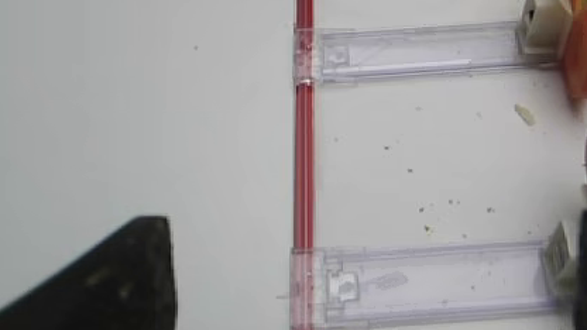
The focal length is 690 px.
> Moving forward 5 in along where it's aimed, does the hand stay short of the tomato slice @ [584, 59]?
Yep.
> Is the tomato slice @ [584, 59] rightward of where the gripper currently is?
Yep.
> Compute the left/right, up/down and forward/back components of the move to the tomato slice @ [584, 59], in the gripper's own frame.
Right 4.2 in, then down 1.4 in, then forward 8.9 in.
